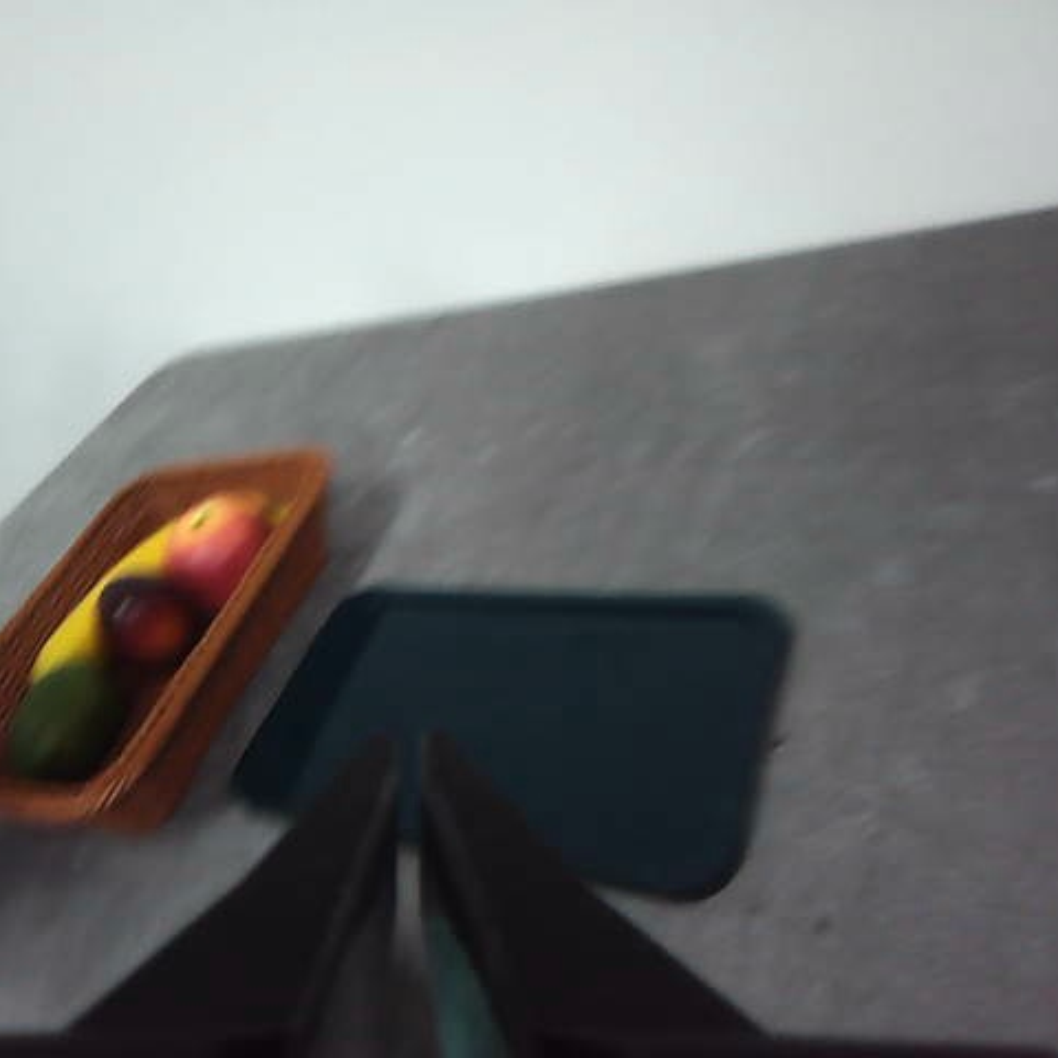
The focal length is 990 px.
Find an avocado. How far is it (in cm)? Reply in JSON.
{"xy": [69, 717], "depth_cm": 55.7}
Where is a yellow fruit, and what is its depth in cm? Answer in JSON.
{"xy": [80, 640], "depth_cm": 62.7}
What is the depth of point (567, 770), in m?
0.45
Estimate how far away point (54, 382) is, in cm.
115.3
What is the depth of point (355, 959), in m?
0.09
